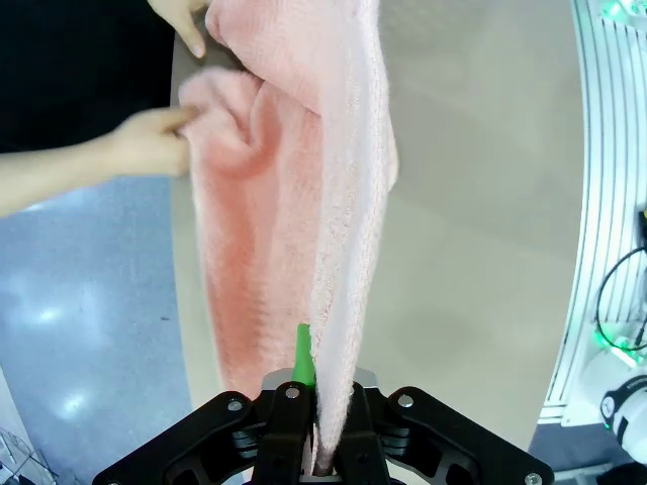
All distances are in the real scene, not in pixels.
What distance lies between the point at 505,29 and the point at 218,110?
1.306 feet

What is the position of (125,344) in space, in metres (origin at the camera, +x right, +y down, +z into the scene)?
(-1.051, 0.510, 1.721)

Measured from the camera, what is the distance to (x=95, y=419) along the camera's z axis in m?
1.937

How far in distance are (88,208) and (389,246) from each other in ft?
5.664

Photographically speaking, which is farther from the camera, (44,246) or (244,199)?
(44,246)

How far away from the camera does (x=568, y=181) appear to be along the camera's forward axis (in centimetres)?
41.1

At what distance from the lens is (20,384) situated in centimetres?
210.6

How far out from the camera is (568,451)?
1.414 meters

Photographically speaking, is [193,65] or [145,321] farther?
[145,321]

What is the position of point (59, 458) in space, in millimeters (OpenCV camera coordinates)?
(-2300, 1830, 2213)

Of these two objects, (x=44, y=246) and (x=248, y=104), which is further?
(x=44, y=246)

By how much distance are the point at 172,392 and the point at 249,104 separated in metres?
1.740

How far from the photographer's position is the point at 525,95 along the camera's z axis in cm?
40.2

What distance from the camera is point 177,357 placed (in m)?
1.661

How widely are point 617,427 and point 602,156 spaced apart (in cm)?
48.6

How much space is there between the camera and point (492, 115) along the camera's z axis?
0.417 m

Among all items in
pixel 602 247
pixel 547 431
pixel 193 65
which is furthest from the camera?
pixel 547 431

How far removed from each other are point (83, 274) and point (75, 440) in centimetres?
149.4

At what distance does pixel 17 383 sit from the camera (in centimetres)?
211.4

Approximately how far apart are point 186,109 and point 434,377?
505mm

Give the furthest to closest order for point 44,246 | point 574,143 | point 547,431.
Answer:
point 44,246 > point 547,431 > point 574,143

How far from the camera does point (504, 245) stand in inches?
17.57

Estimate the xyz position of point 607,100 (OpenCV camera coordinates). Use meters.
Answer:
(0.520, -0.271, 0.486)
